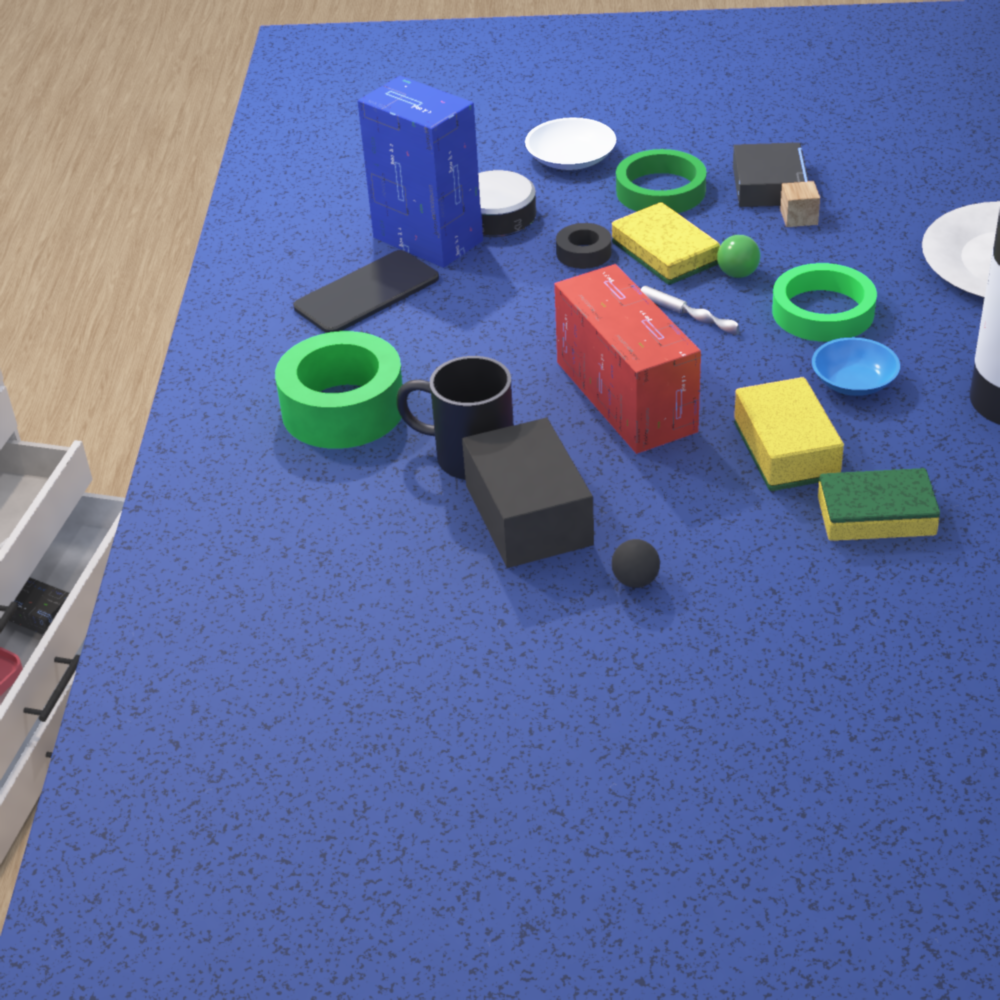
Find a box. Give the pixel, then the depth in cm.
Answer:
(628, 358), 149.9 cm

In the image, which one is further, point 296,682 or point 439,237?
point 439,237

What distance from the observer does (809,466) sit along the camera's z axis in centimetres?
148.7

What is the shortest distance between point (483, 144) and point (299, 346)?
476mm

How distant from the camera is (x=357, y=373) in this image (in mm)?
1632

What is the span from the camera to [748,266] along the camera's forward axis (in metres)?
1.720

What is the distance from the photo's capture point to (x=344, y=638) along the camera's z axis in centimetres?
138.9

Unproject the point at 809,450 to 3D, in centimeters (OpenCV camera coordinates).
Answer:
(26.4, -4.2, 147.6)

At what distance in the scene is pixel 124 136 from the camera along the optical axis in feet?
12.111

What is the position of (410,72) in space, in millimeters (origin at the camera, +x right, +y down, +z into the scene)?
(-109, -522, 2112)

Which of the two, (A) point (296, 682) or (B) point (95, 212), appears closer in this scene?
(A) point (296, 682)

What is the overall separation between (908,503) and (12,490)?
1.521 metres

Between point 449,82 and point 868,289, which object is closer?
point 868,289

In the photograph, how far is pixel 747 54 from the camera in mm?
2103

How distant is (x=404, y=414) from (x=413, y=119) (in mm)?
331

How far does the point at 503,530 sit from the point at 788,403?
29.5 centimetres

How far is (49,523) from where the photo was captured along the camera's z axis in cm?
243.1

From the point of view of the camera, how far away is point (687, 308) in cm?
169.0
